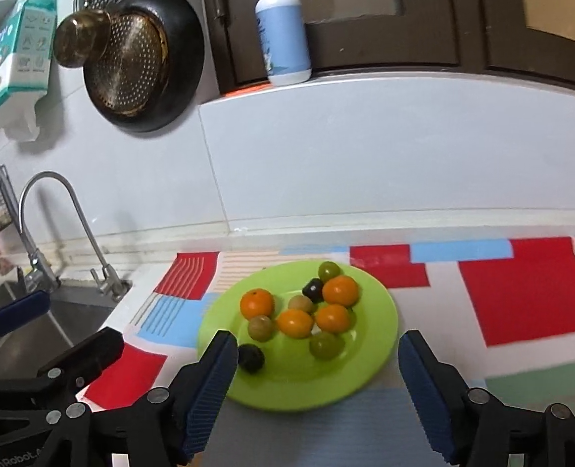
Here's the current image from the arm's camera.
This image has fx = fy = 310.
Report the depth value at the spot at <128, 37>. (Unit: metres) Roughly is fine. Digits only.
0.31
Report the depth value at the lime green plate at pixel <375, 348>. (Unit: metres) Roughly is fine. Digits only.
0.27
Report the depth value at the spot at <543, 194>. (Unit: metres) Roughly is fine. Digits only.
0.33
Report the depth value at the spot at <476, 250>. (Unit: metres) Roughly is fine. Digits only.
0.37
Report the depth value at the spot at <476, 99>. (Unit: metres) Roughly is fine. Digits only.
0.30
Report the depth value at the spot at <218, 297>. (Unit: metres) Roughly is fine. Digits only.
0.41
